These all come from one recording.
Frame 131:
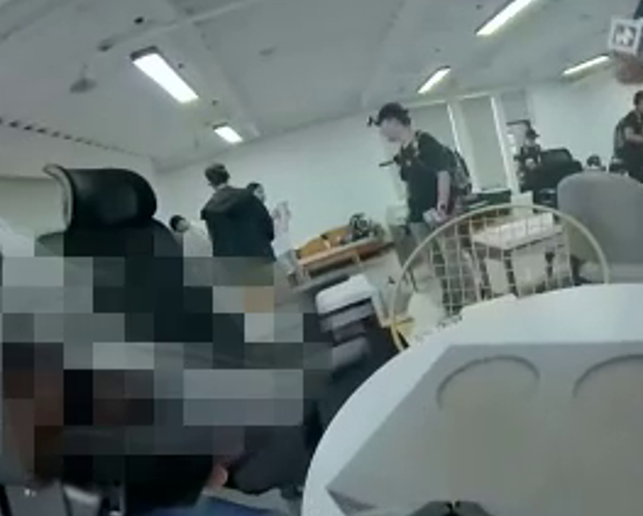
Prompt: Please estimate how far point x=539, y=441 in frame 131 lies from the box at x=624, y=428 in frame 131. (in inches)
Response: 2.0 inches

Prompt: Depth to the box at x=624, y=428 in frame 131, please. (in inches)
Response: 5.4 inches

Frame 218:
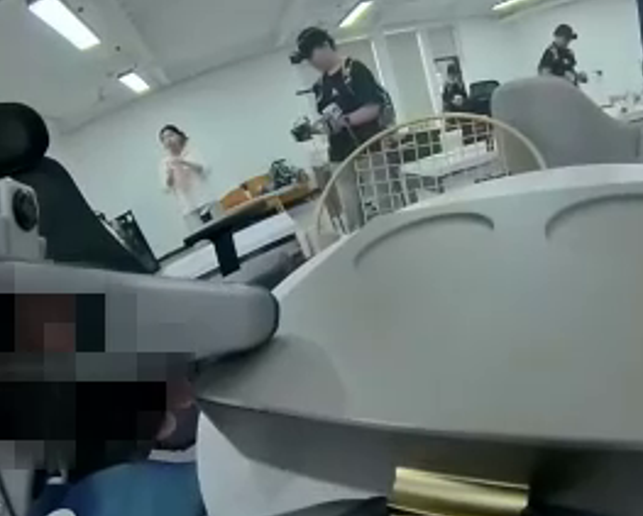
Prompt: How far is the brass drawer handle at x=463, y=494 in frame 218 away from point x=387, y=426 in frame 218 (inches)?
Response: 1.2 inches

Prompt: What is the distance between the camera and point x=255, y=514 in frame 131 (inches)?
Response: 24.0 inches

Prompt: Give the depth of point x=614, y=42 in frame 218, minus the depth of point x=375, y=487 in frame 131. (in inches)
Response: 159.7 inches

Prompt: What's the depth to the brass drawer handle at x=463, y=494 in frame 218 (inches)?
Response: 3.3 inches

